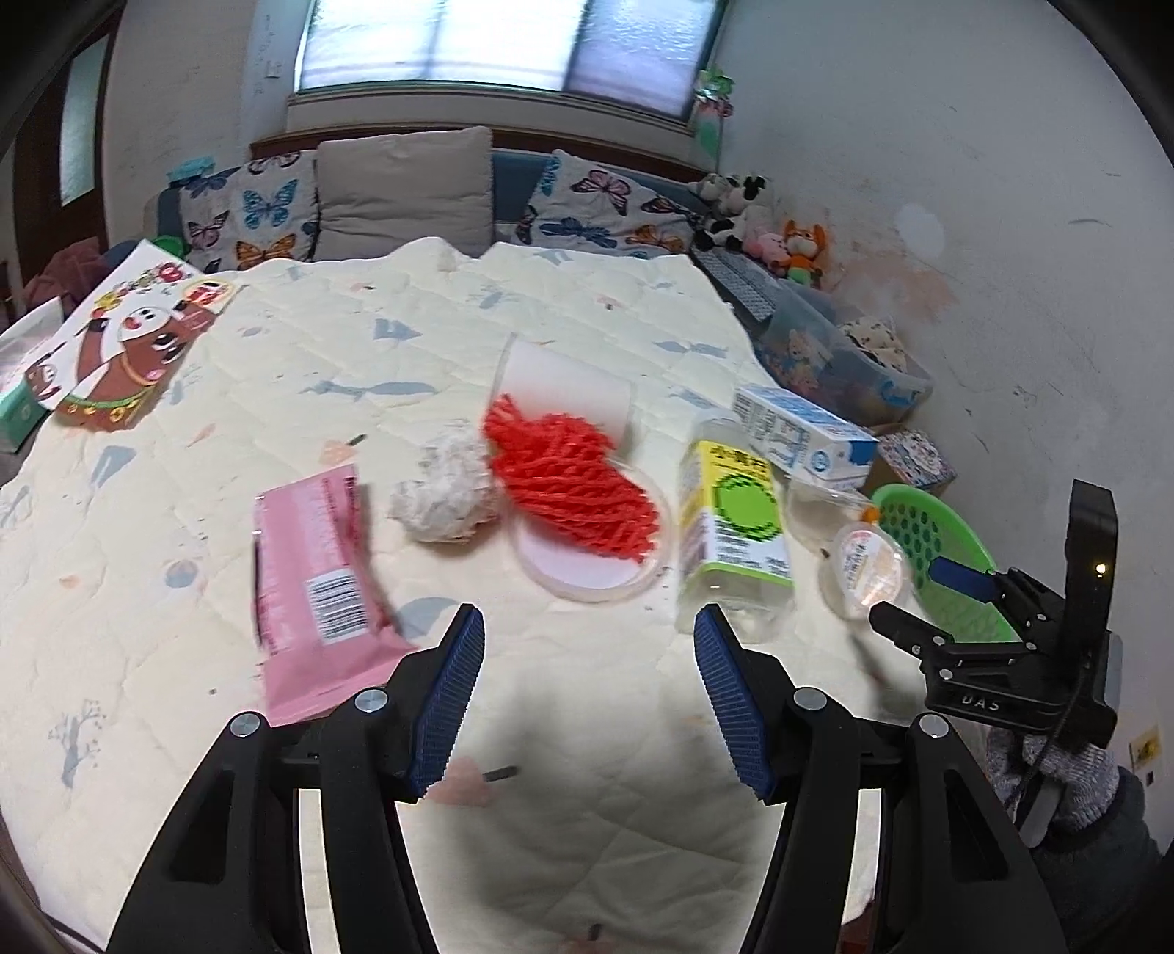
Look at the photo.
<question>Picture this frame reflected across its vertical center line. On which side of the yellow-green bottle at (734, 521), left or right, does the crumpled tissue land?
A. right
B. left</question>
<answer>A</answer>
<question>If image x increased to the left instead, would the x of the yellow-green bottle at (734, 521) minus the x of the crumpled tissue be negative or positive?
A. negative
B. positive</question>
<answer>A</answer>
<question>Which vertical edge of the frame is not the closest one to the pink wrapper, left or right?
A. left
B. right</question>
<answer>B</answer>
